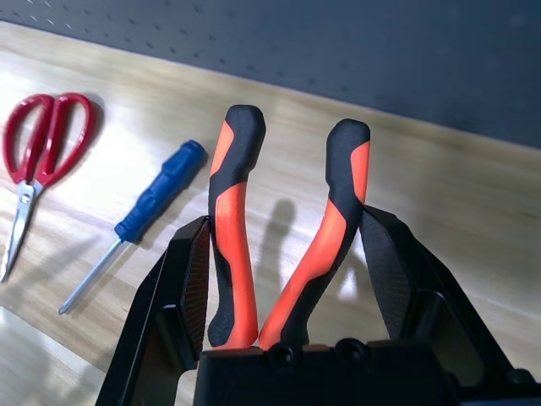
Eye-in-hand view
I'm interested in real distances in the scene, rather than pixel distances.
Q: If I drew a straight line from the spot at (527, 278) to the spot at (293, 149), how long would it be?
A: 17.1 cm
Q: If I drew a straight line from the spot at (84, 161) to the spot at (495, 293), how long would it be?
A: 31.5 cm
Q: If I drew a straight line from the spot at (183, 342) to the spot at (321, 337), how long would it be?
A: 14.9 cm
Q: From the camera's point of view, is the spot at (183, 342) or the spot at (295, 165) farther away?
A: the spot at (295, 165)
